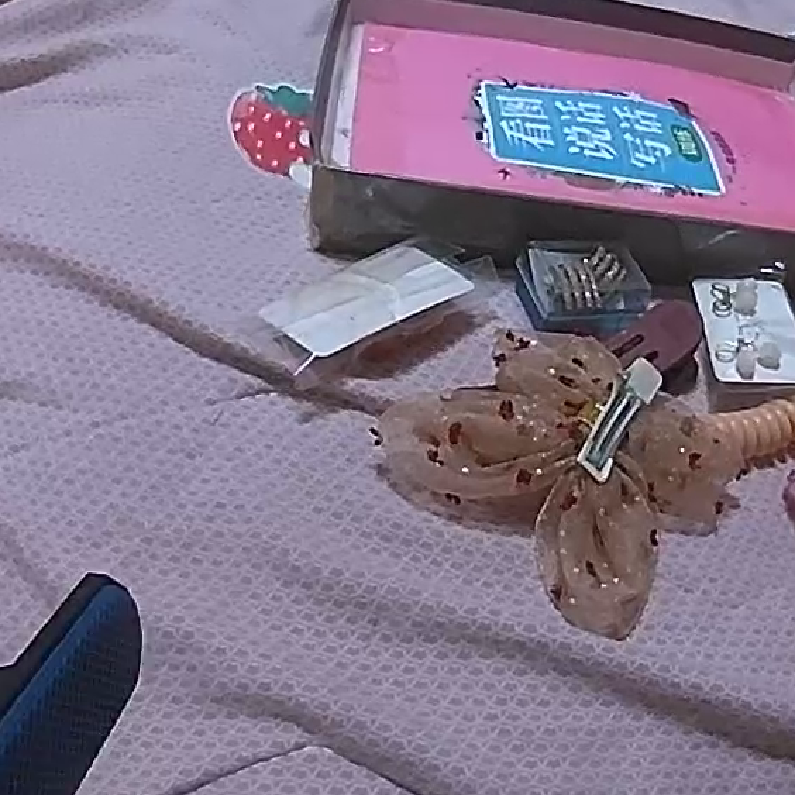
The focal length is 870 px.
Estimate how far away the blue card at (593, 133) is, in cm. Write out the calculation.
Physical size ≈ 12.7 cm
Opposite edges: (479, 115), (712, 152)
Size in the image = sqrt((712 - 479)^2 + (152 - 115)^2) = 236 px
Depth = focal length * physical size / size in the image = 870 * 12.7 / 236 = 46.8 cm
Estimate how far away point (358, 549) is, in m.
0.247
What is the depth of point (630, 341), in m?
0.320
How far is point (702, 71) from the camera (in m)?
0.534
